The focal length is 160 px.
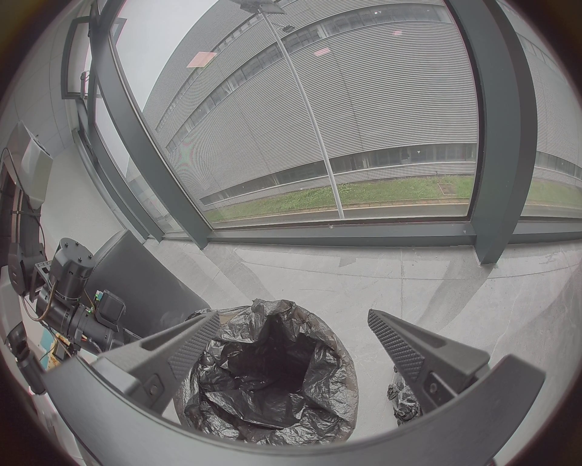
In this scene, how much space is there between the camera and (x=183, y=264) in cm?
102.3

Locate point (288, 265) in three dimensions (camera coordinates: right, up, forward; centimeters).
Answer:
(-0.6, -12.6, 62.0)

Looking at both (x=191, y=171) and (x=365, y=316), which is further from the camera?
(x=191, y=171)

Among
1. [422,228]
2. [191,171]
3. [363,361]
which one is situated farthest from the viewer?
[191,171]

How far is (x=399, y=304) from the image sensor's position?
343mm

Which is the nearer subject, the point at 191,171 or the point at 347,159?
the point at 347,159

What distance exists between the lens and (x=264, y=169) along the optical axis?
59.8 centimetres

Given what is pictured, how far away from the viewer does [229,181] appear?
717 mm

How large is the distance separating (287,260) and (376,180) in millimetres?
441

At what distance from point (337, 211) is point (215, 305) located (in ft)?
2.09

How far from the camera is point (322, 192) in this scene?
56.6 cm

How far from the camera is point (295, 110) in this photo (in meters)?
0.40

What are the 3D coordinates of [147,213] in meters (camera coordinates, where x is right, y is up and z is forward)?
(-2.013, 0.289, 1.743)

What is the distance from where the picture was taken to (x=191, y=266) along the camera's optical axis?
3.119 ft

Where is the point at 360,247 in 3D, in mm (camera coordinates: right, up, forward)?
(254, -47, 542)

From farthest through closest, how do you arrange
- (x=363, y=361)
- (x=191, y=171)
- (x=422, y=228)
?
(x=191, y=171)
(x=422, y=228)
(x=363, y=361)

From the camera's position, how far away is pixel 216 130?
0.54 m

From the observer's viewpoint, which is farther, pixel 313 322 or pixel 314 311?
pixel 314 311

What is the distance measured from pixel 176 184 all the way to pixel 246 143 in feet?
2.19

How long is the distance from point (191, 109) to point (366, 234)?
2.900 ft

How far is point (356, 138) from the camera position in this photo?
0.39m

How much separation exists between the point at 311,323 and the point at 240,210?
754mm

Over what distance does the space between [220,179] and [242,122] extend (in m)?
0.33
